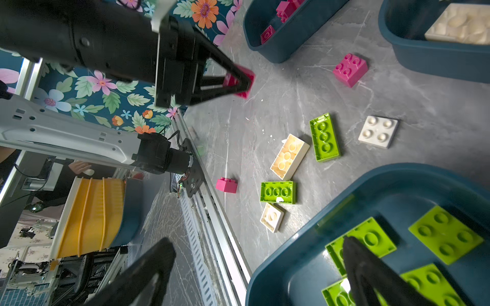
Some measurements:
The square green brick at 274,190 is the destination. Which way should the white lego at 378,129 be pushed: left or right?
Left
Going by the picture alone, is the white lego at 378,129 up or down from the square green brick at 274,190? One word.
Up
